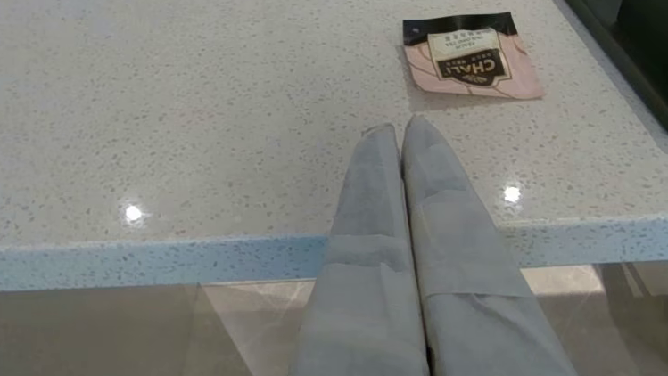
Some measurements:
the point at <193, 330> distance from lens (centimeters): 128.7
estimated depth of the sachet seen at <473, 57> (centimeters): 42.1
the point at <345, 122> observed depth (centimeters): 38.7
which nearer the point at <574, 24> or the point at <201, 156>: point at <201, 156>
estimated 3D distance, the sachet seen at <473, 57> to the point at <42, 57> (centimeters): 33.3
the point at <663, 242> depth (centimeters): 31.4
